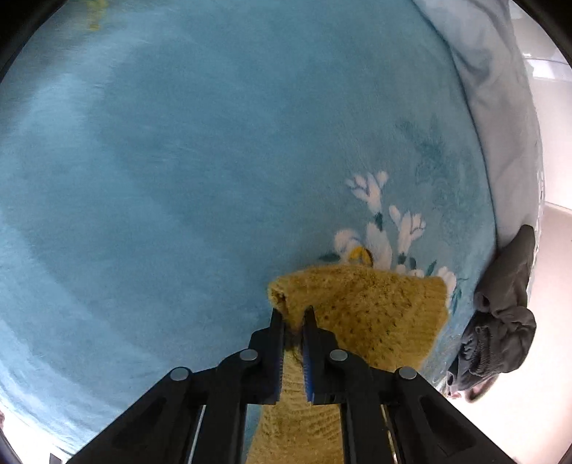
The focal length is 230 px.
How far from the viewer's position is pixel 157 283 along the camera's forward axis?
0.123 metres

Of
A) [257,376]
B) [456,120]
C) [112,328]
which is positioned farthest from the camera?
[456,120]

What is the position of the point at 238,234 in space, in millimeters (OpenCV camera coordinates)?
(-29, 1, 138)

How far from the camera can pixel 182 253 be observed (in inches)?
4.97

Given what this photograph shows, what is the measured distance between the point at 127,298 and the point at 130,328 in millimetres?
24

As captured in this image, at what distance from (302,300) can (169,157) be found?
0.110 m

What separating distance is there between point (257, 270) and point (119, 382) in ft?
0.523

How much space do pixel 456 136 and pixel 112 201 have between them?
34.2 centimetres

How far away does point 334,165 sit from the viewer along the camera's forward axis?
0.152 meters

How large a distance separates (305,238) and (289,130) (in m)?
0.074

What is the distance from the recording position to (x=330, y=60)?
132 millimetres

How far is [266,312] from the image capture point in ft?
0.503

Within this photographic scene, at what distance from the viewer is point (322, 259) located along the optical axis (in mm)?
161

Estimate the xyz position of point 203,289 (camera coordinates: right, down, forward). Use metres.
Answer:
(-0.054, 0.037, 0.135)

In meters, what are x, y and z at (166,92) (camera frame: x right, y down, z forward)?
(-0.071, -0.086, 0.101)

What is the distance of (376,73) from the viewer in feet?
0.480

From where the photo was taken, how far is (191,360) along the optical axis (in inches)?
5.48

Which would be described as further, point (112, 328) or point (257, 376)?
point (112, 328)

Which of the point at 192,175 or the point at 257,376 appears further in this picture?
the point at 192,175

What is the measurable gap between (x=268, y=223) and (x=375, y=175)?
0.309 ft

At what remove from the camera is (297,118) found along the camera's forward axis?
0.442 ft

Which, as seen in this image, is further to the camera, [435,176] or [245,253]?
[435,176]

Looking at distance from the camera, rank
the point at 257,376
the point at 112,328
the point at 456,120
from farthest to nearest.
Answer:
1. the point at 456,120
2. the point at 112,328
3. the point at 257,376
